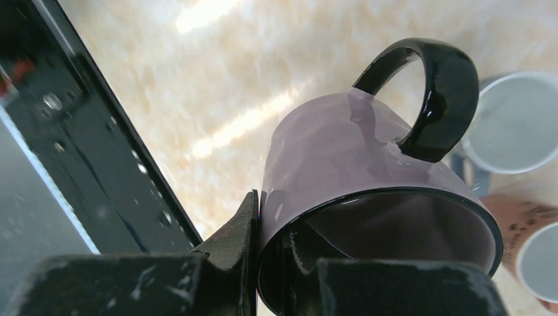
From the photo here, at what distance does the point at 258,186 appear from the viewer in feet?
1.036

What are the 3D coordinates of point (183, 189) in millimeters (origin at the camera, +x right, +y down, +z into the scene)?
(-110, 34, 329)

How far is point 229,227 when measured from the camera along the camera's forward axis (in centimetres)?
9.7

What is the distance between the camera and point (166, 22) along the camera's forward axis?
291 mm

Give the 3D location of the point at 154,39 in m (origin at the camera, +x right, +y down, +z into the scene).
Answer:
(-0.131, -0.127, 0.297)

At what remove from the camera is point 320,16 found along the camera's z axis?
0.272 meters

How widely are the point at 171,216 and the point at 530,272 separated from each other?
341 millimetres

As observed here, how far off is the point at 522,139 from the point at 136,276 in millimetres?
265

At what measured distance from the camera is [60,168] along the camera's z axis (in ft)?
1.102

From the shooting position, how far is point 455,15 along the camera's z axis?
0.257 metres

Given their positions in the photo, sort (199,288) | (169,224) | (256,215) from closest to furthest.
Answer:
(199,288) → (256,215) → (169,224)

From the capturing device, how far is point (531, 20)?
25.0 cm

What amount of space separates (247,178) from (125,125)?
0.505 ft

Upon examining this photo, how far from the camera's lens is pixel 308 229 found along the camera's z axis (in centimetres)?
9.5

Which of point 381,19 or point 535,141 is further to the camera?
point 381,19

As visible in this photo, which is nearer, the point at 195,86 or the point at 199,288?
the point at 199,288

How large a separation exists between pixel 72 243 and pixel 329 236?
0.366 m

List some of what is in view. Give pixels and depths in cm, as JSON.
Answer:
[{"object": "terracotta mug", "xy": [526, 250], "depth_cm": 20.6}, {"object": "beige marbled tabletop", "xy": [197, 85], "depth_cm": 30.1}, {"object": "grey mug", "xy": [520, 125], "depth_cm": 20.9}]
